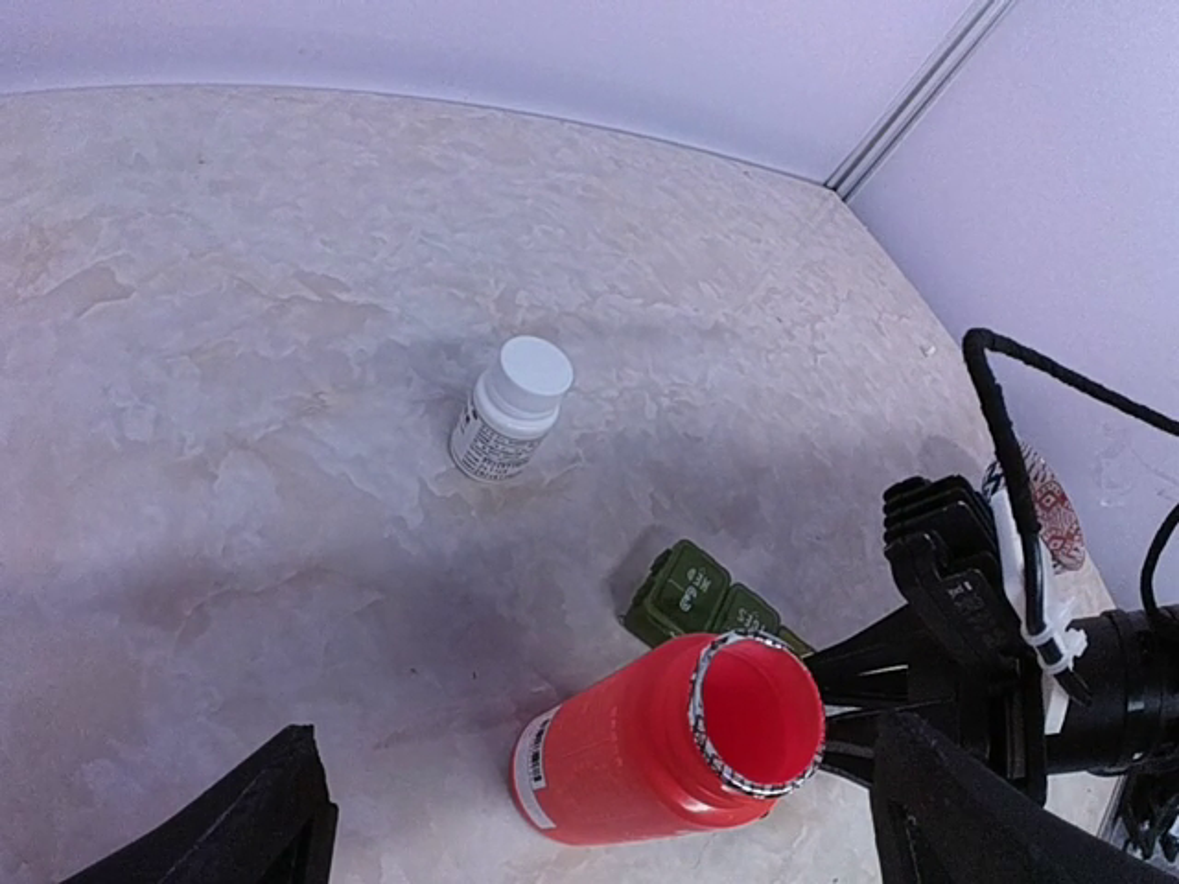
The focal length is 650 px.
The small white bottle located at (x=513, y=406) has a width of 3.1 centimetres.
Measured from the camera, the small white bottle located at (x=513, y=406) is 23.3 centimetres away.
